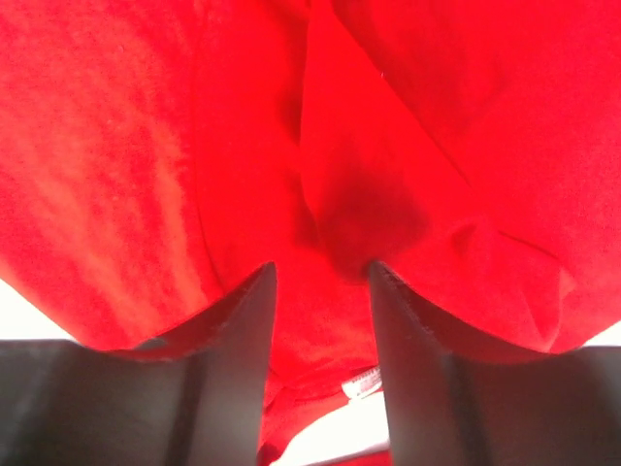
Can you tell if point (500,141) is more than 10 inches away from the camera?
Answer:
No
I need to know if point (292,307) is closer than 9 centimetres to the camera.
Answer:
No
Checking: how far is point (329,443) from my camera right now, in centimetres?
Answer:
Approximately 24.9 centimetres.
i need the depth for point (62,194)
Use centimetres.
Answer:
Close to 15.1 centimetres.
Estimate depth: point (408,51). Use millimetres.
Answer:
Roughly 126 millimetres from the viewpoint.
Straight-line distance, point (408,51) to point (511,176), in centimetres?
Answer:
Roughly 6.3 centimetres in a straight line.
